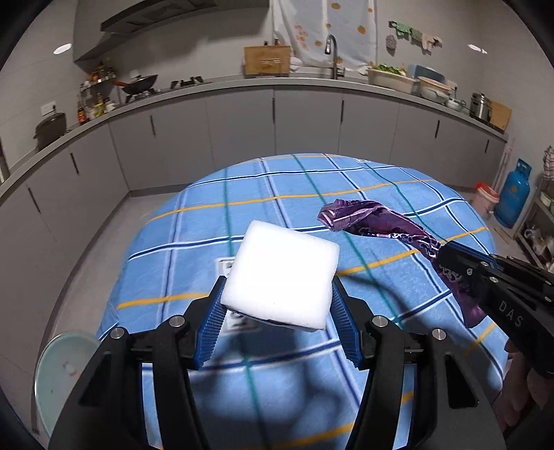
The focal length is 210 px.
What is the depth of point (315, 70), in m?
1.416
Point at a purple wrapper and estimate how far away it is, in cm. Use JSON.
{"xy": [362, 217], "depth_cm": 17.0}
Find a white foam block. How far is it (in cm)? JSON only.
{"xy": [279, 278], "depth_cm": 10.8}
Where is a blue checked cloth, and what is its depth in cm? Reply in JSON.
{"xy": [272, 386], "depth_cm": 13.8}
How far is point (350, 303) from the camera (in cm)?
9.1
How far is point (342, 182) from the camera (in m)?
0.387
